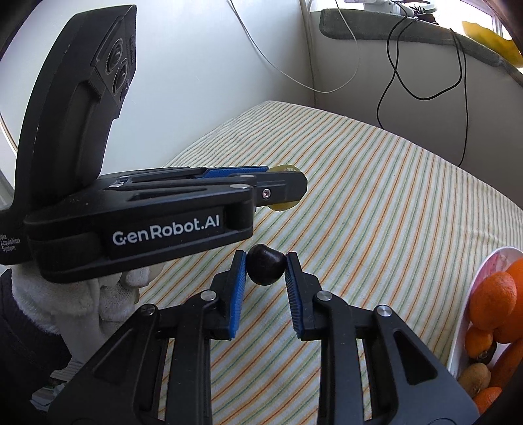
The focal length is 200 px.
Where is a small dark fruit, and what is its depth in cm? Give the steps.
Pixel: (264, 265)
Edge pixels: (255, 283), (272, 248)
Apparent span = sqrt((272 - 255)^2 + (283 - 248)^2) = 39 px
Physical span: about 2.4 cm
Depth = focal length * physical span / apparent span = 200 * 2.4 / 39 = 12.3 cm
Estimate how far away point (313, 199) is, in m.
0.189
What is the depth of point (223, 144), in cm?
28.6
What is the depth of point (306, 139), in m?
0.250
